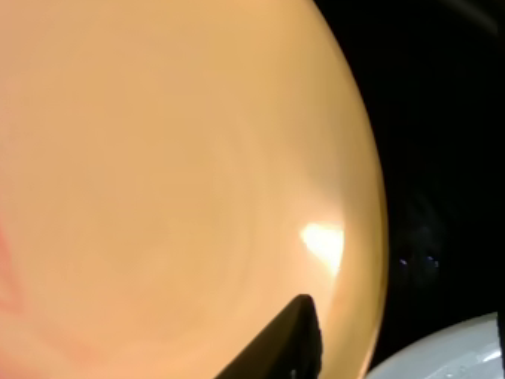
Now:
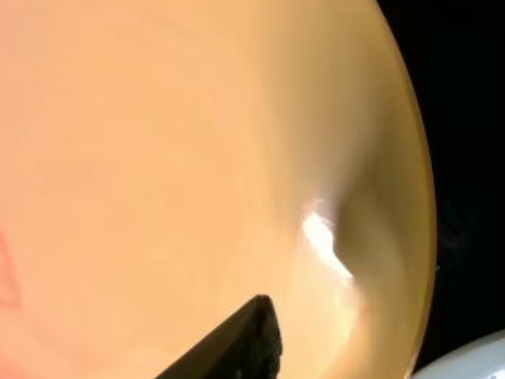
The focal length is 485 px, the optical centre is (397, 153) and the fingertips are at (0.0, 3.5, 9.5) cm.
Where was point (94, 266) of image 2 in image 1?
[89, 269]
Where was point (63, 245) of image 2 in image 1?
[60, 250]
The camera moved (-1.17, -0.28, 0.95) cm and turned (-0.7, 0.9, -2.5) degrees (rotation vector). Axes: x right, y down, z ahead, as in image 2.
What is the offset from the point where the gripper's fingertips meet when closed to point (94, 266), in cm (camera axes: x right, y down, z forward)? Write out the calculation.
Same point in image 1: (89, 269)
Lens distortion: small
Corrected for the turn = (89, 269) rotated by (0.7, -0.9, 2.5) degrees = (74, 250)
Disparity in x = 74 - 94 = -20 px
Pixels from centre = 74 - 397 = -323 px
Depth = (focal length × move right - pixels from centre × move ahead) / disparity = (485 × (-1.17) - (-323) × 0.95) / (-20) = (-567.45 - (-306.85)) / (-20) = -260.6 / (-20) = 13.0 cm
Right of the camera = (x - centre x) × depth / focal length = (94 - 397) × 13.0 / 485 = -8.1 cm
Down from the camera = (y - centre y) × depth / focal length = (266 - 153) × 13.0 / 485 = 3.0 cm
Offset = (right, down, depth) - fingertips = (-8.1, 3.0, 13.0) - (0.0, 3.5, 9.5) = (-8.1, -0.5, 3.5) cm
Would the fingertips close on that exact spot? no
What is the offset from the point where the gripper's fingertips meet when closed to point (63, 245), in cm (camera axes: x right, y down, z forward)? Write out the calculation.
Same point in image 1: (60, 250)
Lens distortion: small, but the parallax is too slight for a reliable depth
Depth ≈ 13.2 cm
Right of the camera = (x - centre x) × depth / focal length = (63 - 397) × 13.2 / 485 = -9.1 cm
Down from the camera = (y - centre y) × depth / focal length = (245 - 153) × 13.2 / 485 = 2.5 cm
Offset = (right, down, depth) - fingertips = (-9.1, 2.5, 13.2) - (0.0, 3.5, 9.5) = (-9.1, -1.0, 3.7) cm
Would the fingertips close on that exact spot? no
